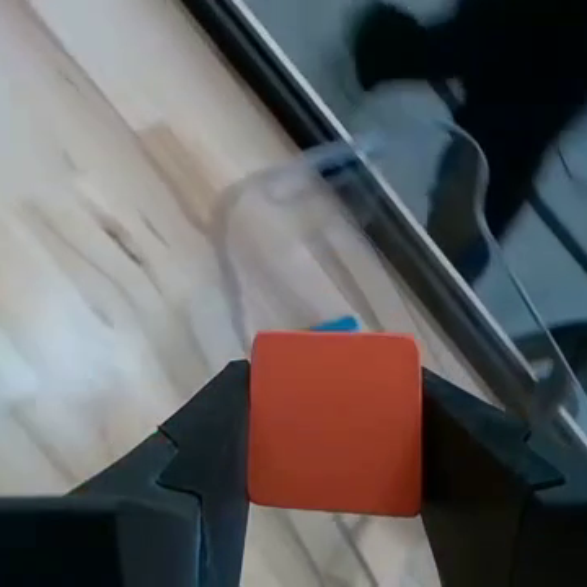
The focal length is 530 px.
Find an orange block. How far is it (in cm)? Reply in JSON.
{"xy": [333, 380], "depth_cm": 9.1}
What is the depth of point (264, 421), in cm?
9.1
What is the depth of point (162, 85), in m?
0.349
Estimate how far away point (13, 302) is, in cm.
27.3
